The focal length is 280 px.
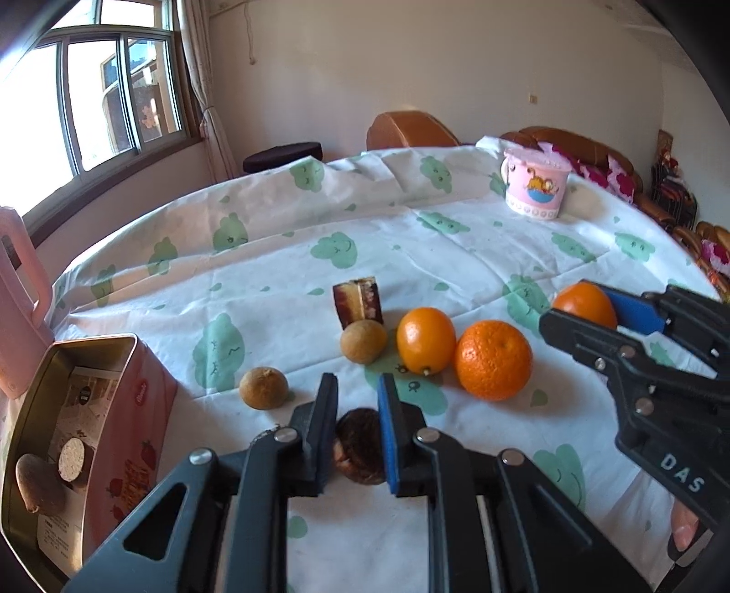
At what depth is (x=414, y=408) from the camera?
0.098 m

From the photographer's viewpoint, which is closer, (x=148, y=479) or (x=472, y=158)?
(x=148, y=479)

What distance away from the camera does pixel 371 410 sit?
0.115 metres

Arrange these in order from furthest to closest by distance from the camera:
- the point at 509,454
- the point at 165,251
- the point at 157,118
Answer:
the point at 157,118
the point at 165,251
the point at 509,454

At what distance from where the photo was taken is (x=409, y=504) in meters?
0.105

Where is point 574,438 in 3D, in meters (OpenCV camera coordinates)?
(0.124, 0.072, 0.111)

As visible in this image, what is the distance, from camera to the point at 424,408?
142 millimetres

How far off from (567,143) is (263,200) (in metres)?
2.805

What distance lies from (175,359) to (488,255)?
284 mm

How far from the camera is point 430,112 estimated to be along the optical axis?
6.091 ft

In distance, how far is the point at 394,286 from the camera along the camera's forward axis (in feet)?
0.724

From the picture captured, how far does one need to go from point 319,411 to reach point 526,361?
107mm

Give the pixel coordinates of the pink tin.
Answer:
[68,438]

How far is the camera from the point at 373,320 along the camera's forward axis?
16.8 centimetres

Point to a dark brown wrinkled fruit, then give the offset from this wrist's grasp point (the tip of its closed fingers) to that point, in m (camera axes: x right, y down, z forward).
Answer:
(360, 444), offset (0.002, 0.019, -0.027)

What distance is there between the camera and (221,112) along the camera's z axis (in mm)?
1691

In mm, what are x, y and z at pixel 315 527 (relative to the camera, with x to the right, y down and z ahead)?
(-19, 99, 99)

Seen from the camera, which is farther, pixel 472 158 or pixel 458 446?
pixel 472 158

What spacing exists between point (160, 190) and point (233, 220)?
60.82 inches
